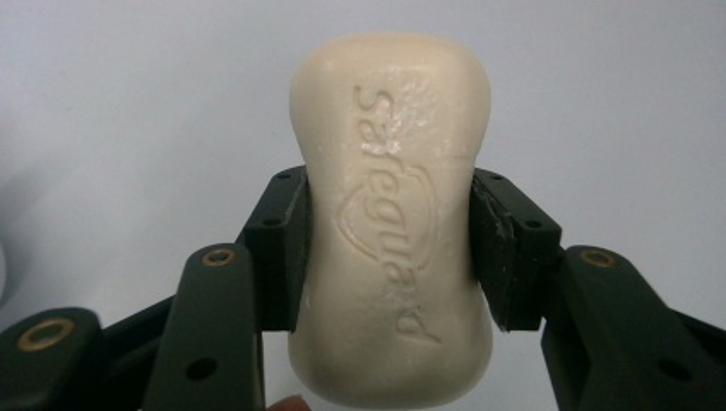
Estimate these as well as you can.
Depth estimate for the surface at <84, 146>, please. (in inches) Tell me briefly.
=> Relative to the camera, the surface at <84, 146> sits at a depth of 7.4 in.
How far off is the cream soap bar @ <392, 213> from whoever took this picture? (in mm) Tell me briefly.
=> The cream soap bar @ <392, 213> lies at roughly 83 mm from the camera.
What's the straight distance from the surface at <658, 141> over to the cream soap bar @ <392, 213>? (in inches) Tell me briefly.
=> The Euclidean distance from the surface at <658, 141> to the cream soap bar @ <392, 213> measures 7.9 in.
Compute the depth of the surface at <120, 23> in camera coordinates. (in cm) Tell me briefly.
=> Measured from the camera, the surface at <120, 23> is 20.5 cm away.
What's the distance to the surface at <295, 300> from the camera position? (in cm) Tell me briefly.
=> From where the picture was taken, the surface at <295, 300> is about 8.2 cm away.
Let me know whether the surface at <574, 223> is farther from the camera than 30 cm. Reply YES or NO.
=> NO
